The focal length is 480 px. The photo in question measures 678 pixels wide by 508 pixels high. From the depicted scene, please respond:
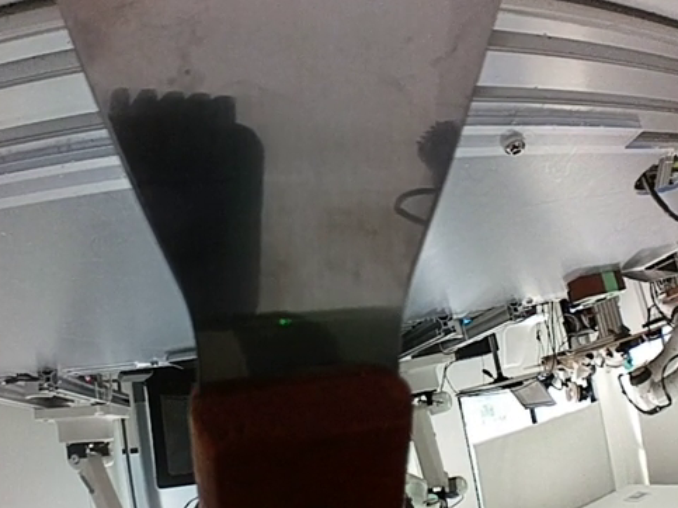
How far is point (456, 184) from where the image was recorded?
0.813ft

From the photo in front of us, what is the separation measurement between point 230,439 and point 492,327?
0.70 metres

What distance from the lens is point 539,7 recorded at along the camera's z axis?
5.51 inches

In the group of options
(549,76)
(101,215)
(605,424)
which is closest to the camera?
(549,76)

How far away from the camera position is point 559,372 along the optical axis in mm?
2496

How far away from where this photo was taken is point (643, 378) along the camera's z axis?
5.298 ft

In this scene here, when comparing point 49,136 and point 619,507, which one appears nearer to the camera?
point 49,136

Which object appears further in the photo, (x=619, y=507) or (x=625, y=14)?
(x=619, y=507)

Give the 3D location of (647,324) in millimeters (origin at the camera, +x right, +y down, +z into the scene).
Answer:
(2032, 453, 2678)

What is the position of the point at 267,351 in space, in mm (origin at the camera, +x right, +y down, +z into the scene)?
(-9, 12, 58)

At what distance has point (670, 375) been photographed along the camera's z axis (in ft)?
4.98

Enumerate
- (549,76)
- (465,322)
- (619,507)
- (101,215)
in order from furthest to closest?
(619,507) > (465,322) > (101,215) > (549,76)

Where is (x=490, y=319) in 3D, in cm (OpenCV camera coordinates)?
(23.0, 9.7, 69.5)

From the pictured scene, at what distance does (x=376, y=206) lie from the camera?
0.06 metres

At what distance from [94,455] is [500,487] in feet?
15.92

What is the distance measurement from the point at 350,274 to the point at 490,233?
0.30m

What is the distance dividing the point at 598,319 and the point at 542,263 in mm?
2514

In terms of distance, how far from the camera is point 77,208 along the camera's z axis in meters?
0.19

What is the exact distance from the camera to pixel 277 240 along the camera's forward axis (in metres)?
0.06

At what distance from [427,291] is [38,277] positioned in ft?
1.17

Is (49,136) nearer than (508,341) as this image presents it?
Yes

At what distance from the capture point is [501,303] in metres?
0.65

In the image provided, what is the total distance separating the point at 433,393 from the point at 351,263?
2.934ft
